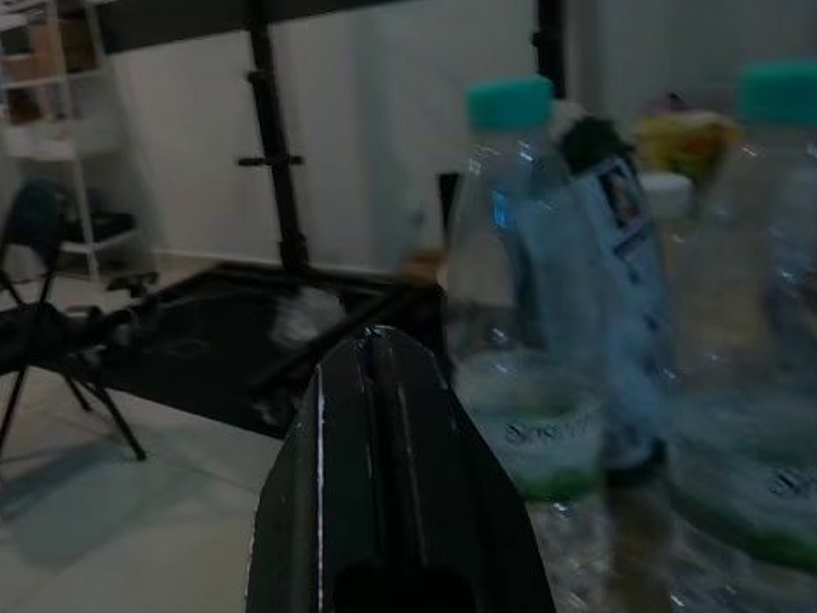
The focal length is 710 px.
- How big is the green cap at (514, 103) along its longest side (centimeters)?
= 2.9
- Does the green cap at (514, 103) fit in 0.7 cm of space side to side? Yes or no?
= no
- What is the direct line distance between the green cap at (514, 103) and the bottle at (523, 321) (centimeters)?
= 7.9
